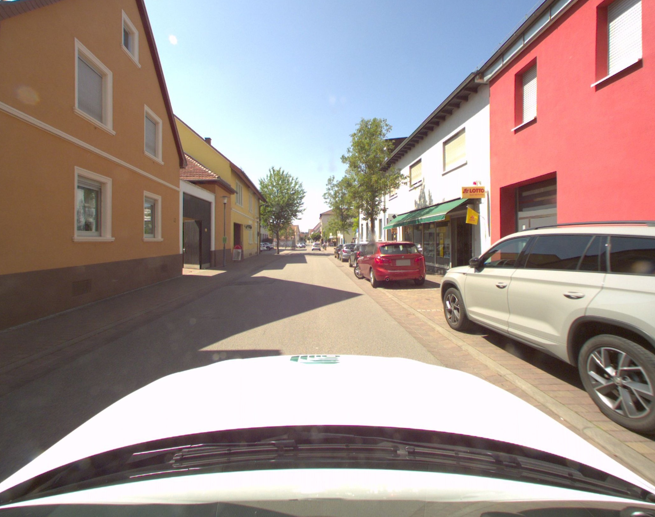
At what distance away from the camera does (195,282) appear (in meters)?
10.5

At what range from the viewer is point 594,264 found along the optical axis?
9.46 feet

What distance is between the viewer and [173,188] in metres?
13.2

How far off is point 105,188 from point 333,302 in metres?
7.20

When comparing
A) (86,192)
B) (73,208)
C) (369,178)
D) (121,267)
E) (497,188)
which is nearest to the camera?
(73,208)

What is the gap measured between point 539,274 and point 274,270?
43.5 ft

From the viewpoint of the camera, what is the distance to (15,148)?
5.34 m

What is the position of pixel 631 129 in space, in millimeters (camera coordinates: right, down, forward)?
(5533, -2358, 5817)

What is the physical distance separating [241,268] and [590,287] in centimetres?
1642

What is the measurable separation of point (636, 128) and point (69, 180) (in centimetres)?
1167

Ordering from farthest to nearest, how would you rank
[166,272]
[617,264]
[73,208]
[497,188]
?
[166,272]
[497,188]
[73,208]
[617,264]

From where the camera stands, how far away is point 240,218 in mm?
27075

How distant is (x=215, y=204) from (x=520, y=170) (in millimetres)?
16284

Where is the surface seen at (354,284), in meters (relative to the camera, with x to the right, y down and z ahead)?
(0.89, 0.86, 10.92)

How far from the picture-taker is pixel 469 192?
1058 cm

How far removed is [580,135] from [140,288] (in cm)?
1164

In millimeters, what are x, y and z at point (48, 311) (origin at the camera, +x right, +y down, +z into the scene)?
(-5354, 1004, 5654)

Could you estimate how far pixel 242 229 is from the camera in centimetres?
2897

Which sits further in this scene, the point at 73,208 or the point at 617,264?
the point at 73,208

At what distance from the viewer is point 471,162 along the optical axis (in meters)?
11.7

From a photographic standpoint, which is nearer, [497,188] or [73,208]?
[73,208]

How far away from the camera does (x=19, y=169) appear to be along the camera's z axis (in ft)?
18.0

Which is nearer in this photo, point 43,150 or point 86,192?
point 43,150
